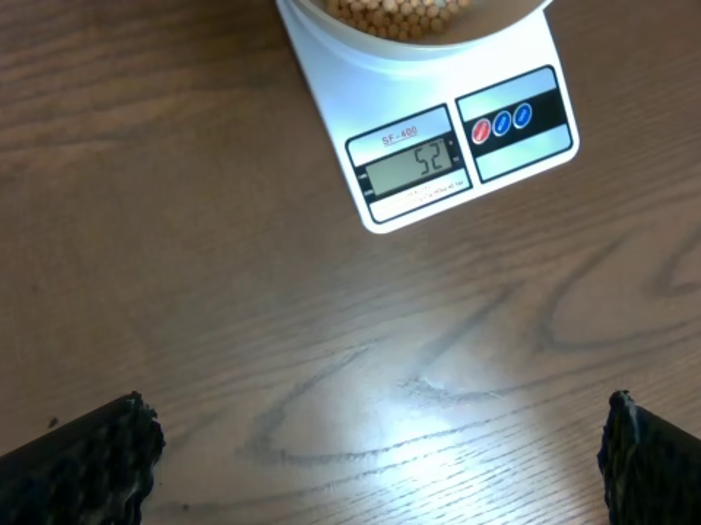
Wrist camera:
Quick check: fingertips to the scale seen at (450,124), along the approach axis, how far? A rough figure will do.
0.23 meters
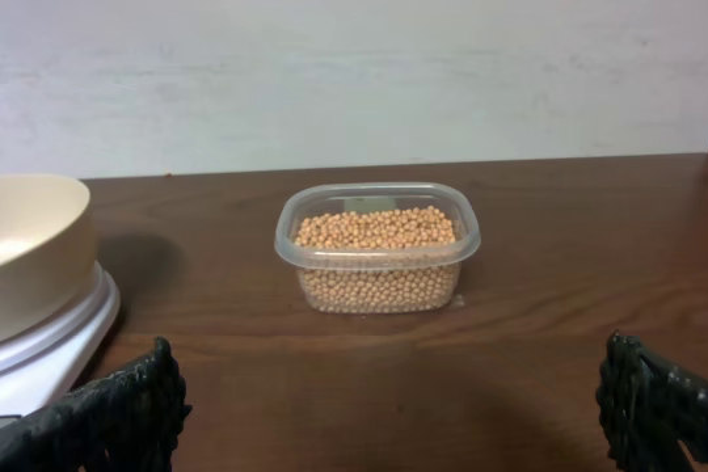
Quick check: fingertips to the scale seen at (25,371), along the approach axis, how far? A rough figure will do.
0.14 meters
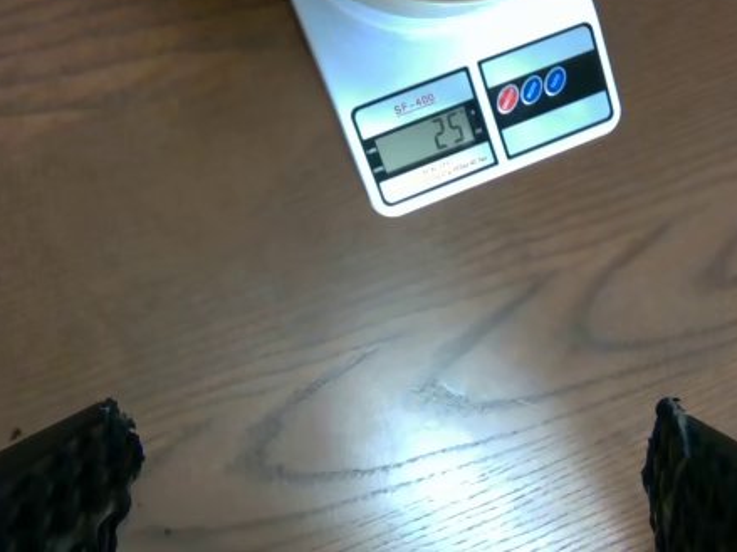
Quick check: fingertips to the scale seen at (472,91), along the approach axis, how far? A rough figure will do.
0.23 meters
